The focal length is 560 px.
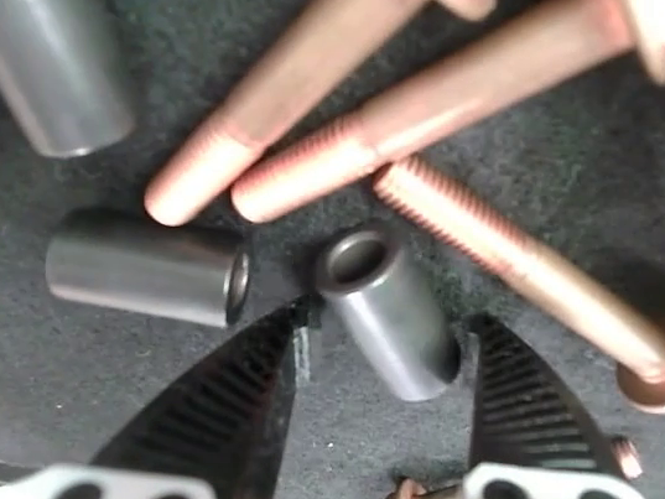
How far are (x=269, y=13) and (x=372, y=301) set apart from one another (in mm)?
59

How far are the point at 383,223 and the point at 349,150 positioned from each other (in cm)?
2.5

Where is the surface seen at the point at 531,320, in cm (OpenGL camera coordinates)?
(5.1, -1.8, -14.5)

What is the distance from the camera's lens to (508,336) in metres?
0.120

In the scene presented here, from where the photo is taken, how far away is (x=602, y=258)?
124 mm

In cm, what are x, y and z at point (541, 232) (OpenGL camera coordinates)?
(4.5, 0.4, -12.1)

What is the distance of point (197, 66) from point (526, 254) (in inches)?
2.91

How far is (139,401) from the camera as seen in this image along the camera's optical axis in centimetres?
17.5

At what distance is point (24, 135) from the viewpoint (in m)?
0.113

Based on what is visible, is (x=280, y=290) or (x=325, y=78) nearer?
(x=325, y=78)

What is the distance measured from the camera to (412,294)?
0.122 m

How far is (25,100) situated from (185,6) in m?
0.030

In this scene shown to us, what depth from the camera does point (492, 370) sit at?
10.8cm

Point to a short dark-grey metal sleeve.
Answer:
(394, 338)

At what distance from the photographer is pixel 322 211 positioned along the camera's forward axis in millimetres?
122

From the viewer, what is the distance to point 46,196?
0.123 meters

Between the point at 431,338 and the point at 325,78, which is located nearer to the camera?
the point at 325,78

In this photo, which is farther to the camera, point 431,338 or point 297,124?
point 431,338
